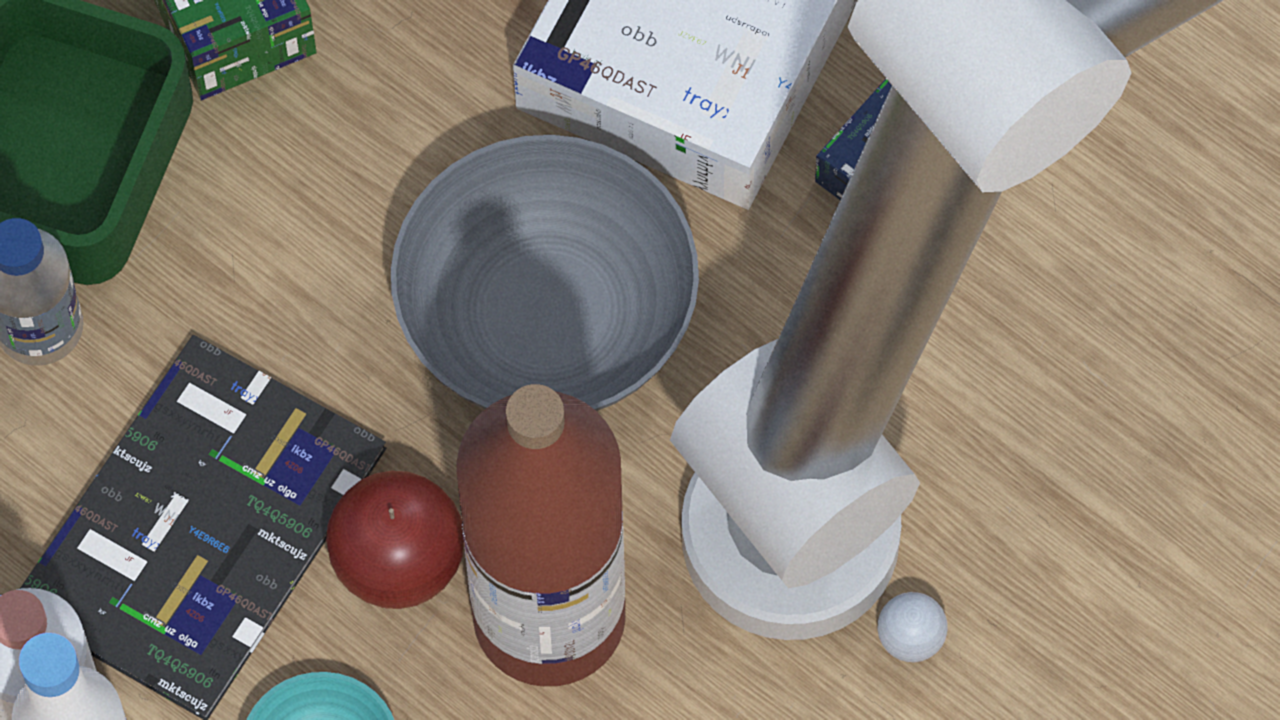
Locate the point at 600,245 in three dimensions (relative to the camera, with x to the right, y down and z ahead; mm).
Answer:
(-23, -68, 3071)

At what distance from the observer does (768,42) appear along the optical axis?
3.061m

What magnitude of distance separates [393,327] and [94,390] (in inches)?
7.03

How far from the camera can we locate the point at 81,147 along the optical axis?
310.3 cm

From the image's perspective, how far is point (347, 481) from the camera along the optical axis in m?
3.011

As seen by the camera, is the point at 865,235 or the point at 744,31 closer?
the point at 865,235

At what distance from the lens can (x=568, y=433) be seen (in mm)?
2728

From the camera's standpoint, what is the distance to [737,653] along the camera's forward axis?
298.0cm

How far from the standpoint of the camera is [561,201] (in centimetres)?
307.2

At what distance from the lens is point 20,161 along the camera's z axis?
310.0 cm

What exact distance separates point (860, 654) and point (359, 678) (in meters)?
0.287

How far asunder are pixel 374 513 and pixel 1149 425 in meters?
0.459

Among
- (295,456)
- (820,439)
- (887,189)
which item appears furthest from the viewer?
(295,456)

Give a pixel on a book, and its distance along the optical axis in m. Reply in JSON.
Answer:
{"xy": [202, 524], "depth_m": 3.001}

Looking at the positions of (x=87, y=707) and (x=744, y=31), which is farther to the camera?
(x=744, y=31)

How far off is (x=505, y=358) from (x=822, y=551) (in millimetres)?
272

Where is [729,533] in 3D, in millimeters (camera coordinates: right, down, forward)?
(51, 99, 2971)

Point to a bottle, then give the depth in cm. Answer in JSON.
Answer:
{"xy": [36, 296], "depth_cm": 297.2}

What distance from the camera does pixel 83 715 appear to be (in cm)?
278.6
